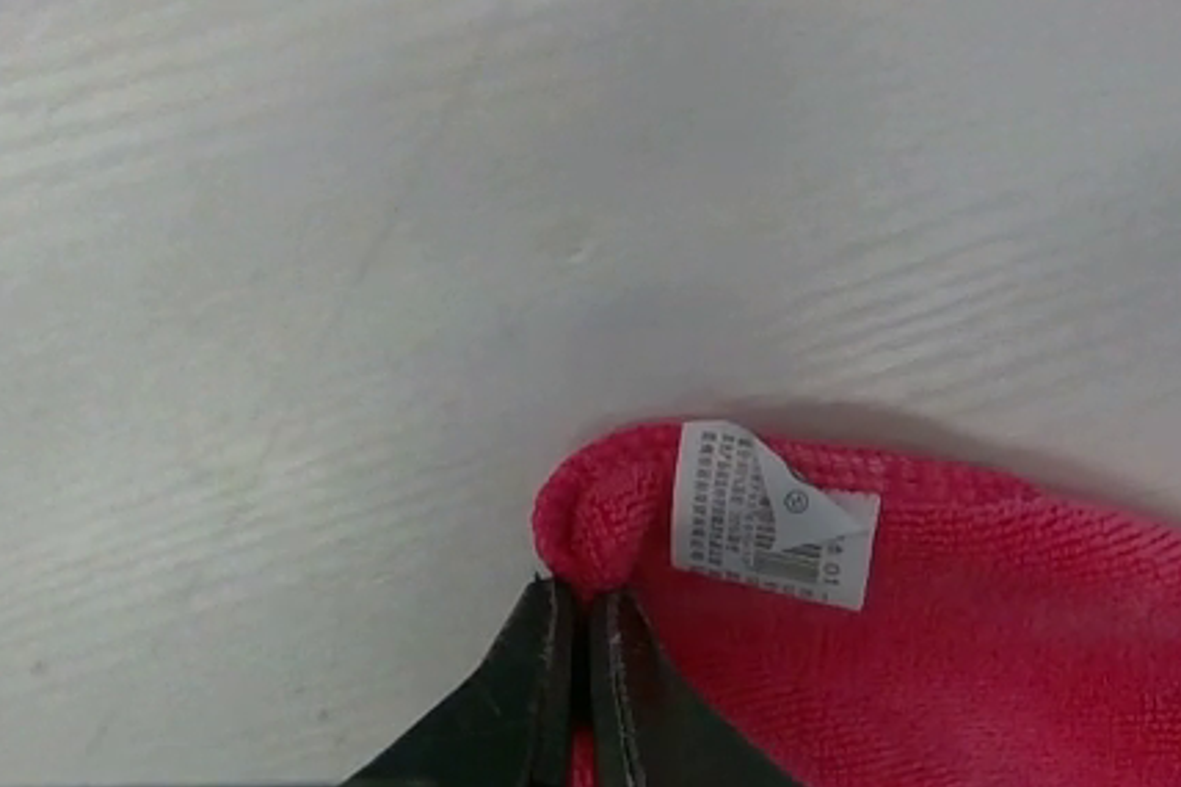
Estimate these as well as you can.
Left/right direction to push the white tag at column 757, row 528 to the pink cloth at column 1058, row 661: right.
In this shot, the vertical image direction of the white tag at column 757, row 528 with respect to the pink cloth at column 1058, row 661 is up.
